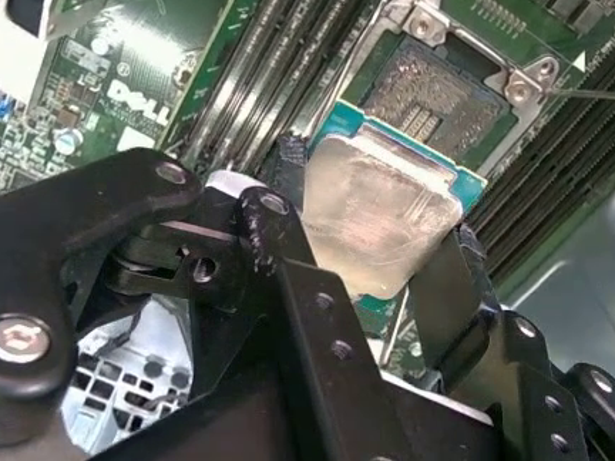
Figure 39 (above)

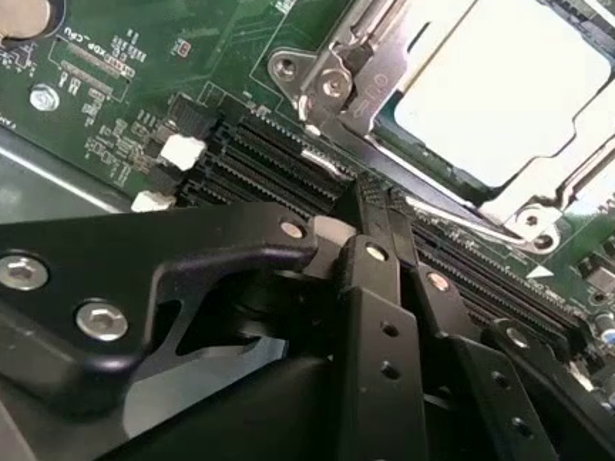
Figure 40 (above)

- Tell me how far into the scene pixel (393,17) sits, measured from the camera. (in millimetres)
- 135 millimeters
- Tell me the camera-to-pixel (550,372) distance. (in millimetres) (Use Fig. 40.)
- 106 millimeters
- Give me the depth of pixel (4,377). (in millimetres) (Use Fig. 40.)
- 69 millimeters
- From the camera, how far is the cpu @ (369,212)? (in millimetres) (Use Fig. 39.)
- 144 millimeters
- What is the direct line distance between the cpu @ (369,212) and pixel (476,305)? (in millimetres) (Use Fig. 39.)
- 36 millimeters
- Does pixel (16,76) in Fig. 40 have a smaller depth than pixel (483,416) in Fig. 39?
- No
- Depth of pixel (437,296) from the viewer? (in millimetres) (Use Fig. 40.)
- 117 millimeters
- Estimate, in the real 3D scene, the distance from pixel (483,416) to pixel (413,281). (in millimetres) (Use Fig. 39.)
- 65 millimeters
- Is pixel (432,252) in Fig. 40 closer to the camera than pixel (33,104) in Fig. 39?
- Yes
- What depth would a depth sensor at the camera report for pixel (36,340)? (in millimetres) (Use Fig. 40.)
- 65 millimeters
